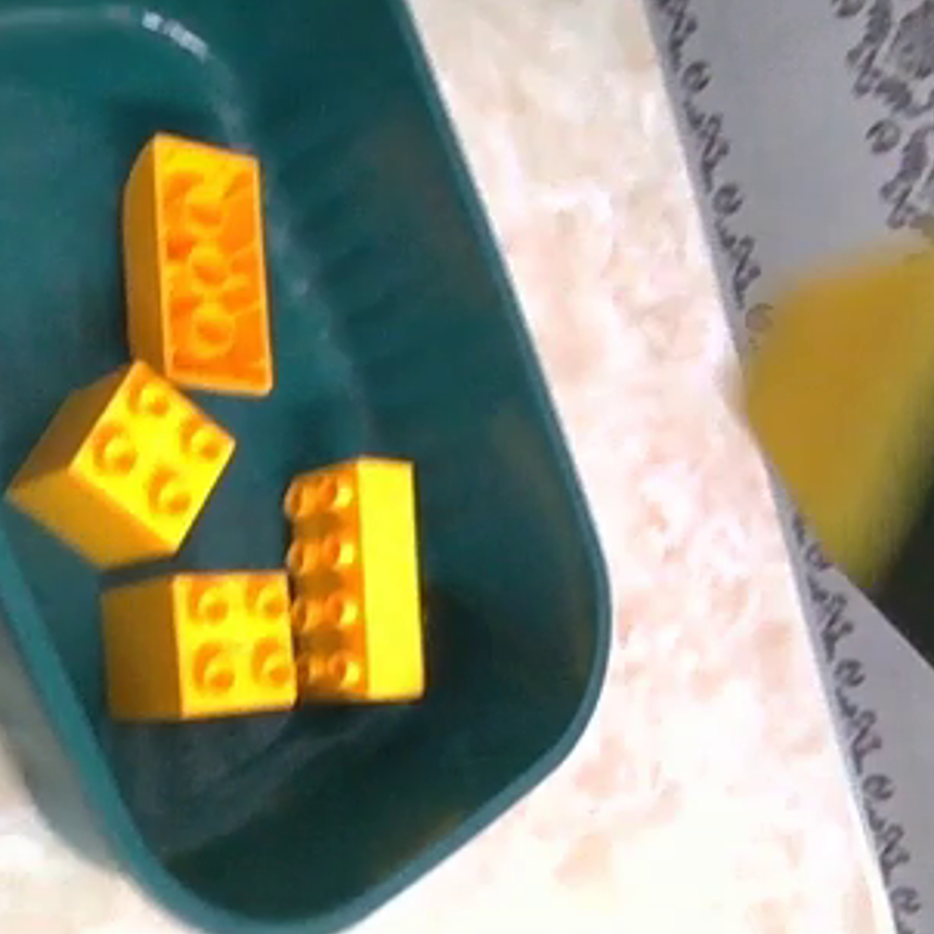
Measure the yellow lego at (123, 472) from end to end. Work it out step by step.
Actual size ≈ 4.6 cm
Opposite edges: (71, 543), (181, 394)
Size in pixels = √((181 - 71)² + (543 - 394)²) = 185 px
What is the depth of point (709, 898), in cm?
45.4
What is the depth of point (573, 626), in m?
0.337
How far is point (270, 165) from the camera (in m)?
0.355
